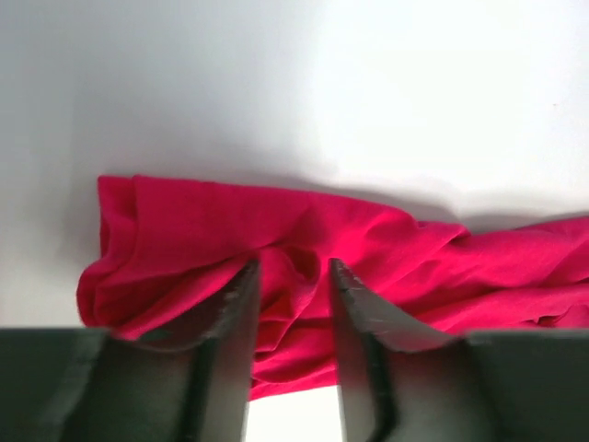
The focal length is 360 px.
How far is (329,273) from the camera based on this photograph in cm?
15.2

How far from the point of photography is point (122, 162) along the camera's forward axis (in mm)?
116

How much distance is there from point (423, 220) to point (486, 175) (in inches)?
1.61

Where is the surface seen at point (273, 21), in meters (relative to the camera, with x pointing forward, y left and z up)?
(0.108, 0.007, 0.061)

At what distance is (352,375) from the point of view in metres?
0.089

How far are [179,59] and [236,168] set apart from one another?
0.138 feet

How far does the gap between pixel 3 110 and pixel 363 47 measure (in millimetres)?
110

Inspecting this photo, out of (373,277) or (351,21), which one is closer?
(351,21)

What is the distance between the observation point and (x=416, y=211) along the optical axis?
187mm

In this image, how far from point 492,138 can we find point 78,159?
0.178m

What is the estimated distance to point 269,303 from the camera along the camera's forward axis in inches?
6.27

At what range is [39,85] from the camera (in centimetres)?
9.6

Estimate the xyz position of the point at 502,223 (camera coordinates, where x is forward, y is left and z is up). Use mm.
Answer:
(227, -130, 0)

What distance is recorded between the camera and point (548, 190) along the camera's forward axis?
224 mm

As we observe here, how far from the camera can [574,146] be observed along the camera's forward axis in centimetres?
20.6

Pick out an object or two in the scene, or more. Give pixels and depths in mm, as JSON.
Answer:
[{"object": "bunched cloth", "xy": [184, 239], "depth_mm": 127}]

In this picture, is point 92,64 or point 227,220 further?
point 227,220
